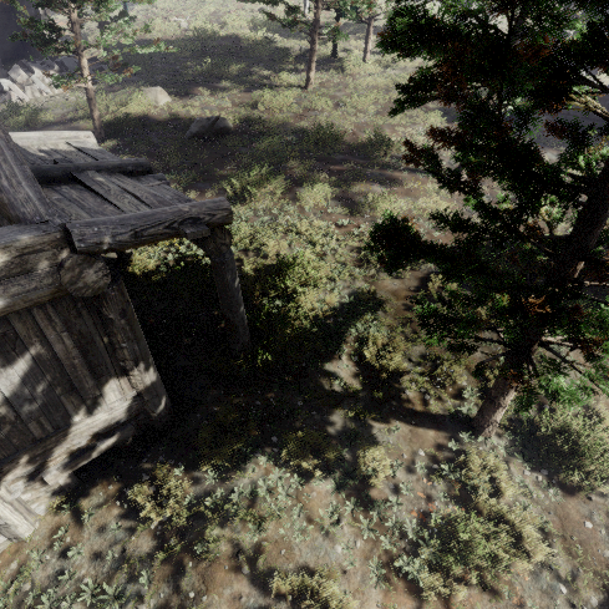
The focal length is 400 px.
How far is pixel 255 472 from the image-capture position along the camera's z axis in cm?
647

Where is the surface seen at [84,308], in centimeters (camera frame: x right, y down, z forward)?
(-287, 5, 506)

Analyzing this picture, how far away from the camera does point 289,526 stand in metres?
5.89

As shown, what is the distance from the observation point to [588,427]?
7.68 meters

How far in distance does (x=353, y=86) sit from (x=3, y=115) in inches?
638

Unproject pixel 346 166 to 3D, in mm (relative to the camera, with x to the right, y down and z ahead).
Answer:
(1537, -5128, 14896)

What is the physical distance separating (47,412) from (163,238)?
9.40 feet

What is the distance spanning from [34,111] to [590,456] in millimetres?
20897

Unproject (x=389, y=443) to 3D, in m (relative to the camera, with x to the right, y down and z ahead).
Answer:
(1.47, 2.44, 7.03)

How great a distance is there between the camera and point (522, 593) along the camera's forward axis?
5.74 metres

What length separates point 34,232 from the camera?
14.1 ft

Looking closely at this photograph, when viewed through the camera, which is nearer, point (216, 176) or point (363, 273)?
point (363, 273)

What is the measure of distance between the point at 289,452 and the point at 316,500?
0.87m

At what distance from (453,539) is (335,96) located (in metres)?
19.9

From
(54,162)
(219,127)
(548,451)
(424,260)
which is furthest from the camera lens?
(219,127)

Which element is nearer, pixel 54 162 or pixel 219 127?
pixel 54 162

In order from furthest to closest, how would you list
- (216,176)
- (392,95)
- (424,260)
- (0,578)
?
(392,95), (216,176), (424,260), (0,578)

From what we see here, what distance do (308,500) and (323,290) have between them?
16.4 ft

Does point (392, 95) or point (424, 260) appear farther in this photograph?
point (392, 95)

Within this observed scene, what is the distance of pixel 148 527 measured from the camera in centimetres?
594

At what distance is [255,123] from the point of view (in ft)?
56.6

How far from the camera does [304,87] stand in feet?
68.0

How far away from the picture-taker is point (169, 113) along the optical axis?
56.8 feet
